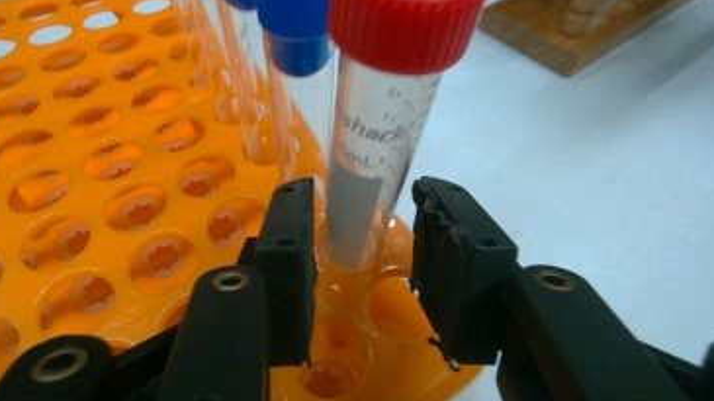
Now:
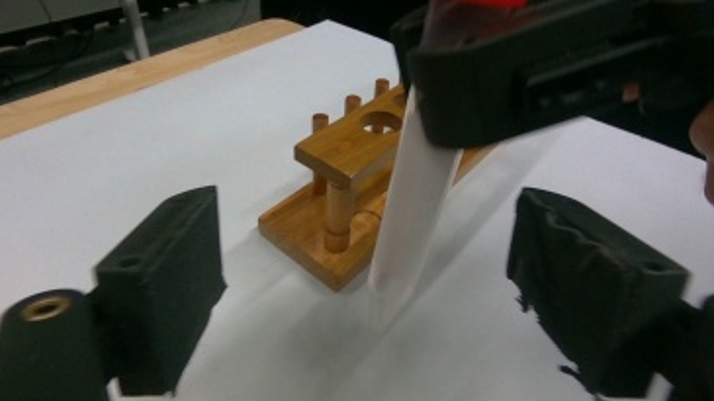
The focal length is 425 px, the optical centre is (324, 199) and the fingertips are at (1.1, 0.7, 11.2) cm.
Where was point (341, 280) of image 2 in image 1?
[577, 63]
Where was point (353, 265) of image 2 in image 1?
[590, 50]
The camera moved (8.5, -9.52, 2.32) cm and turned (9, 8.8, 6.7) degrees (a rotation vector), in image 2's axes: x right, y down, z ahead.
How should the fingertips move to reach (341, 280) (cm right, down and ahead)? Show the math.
Same point in image 1: (577, 63)
Lens distortion: small
With the camera's turn undone = (577, 63) rotated by (-9, -8.8, -6.7) degrees = (476, 119)
Shift in y = 119 - 280 = -161 px
Pixels from centre = 119 - 199 = -80 px
Depth = (focal length * move down - pixels from centre * move ahead) / shift = (425 * (-9.52) - (-80) * 2.32) / (-161) = (-4046 - (-185.6)) / (-161) = -3860.4 / (-161) = 24.0 cm
Right of the camera = (x - centre x) * depth / focal length = (341 - 324) * 24.0 / 425 = 1.0 cm
Down from the camera = (y - centre y) * depth / focal length = (280 - 199) * 24.0 / 425 = 4.6 cm
From the fingertips = (right, down, depth) - fingertips = (1.0, 4.6, 24.0) - (1.1, 0.7, 11.2) = (-0.1, 3.9, 12.8) cm
If I closed now, would that point be between the fingertips? no
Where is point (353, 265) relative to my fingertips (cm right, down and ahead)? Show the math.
Same point in image 1: (590, 50)
Lens distortion: small
With the camera's turn undone = (590, 50) rotated by (-9, -8.8, -6.7) degrees = (485, 107)
Shift in y = 107 - 265 = -158 px
Pixels from centre = 107 - 199 = -92 px
Depth = (focal length * move down - pixels from centre * move ahead) / shift = (425 * (-9.52) - (-92) * 2.32) / (-158) = (-4046 - (-213.44)) / (-158) = -3832.56 / (-158) = 24.3 cm
Right of the camera = (x - centre x) * depth / focal length = (353 - 324) * 24.3 / 425 = 1.7 cm
Down from the camera = (y - centre y) * depth / focal length = (265 - 199) * 24.3 / 425 = 3.8 cm
From the fingertips = (right, down, depth) - fingertips = (1.7, 3.8, 24.3) - (1.1, 0.7, 11.2) = (0.6, 3.1, 13.1) cm
If I closed now, would that point be between the fingertips? no
